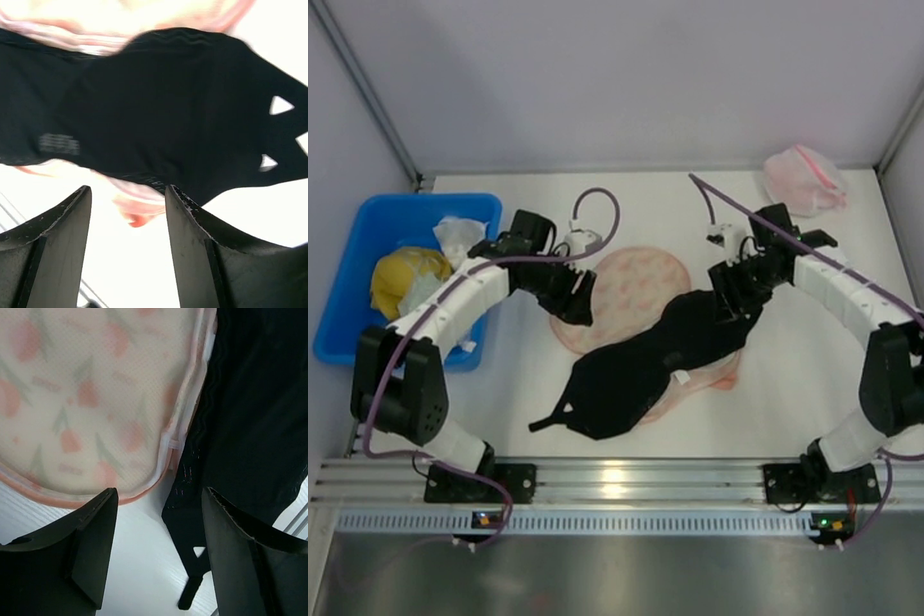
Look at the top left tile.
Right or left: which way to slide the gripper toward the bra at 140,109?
right
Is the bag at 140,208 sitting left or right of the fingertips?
right
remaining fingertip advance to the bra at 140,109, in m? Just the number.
0.113
